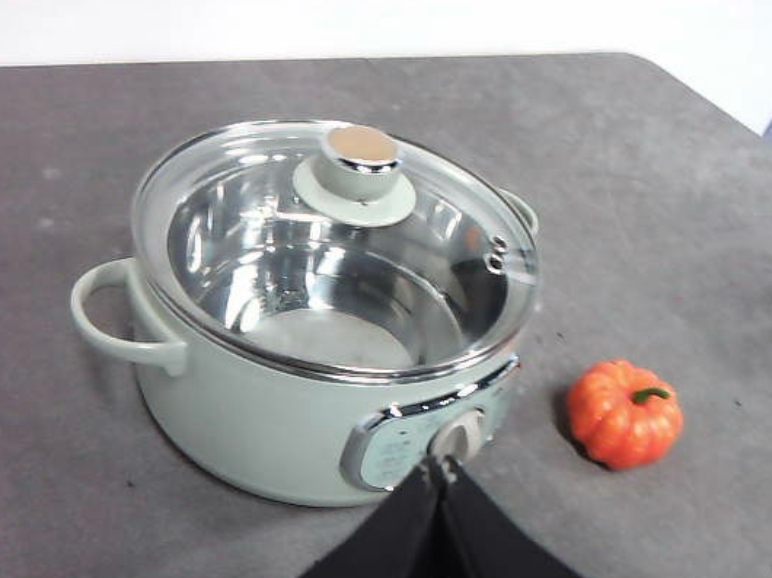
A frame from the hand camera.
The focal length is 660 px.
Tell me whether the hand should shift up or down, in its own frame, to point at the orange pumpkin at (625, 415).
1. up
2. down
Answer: 2. down
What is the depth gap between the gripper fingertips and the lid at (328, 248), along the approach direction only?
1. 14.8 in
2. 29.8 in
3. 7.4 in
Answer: 1. 14.8 in
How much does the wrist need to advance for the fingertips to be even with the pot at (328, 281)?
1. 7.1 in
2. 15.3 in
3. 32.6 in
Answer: 2. 15.3 in
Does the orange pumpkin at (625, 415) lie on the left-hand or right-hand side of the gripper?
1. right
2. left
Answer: 1. right
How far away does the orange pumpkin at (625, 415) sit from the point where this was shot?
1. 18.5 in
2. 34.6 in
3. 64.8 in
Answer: 1. 18.5 in
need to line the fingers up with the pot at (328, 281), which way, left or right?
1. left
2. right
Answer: 1. left
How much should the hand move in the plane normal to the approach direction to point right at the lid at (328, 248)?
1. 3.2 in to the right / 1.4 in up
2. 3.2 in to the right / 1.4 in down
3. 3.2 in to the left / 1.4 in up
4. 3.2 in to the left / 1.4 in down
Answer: 4. 3.2 in to the left / 1.4 in down
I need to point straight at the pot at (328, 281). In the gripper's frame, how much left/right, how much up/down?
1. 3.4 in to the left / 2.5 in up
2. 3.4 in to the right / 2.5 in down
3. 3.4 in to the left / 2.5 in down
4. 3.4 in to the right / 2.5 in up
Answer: 3. 3.4 in to the left / 2.5 in down
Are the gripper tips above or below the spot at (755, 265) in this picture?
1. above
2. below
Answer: 2. below
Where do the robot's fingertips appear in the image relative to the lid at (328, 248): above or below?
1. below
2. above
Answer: 1. below
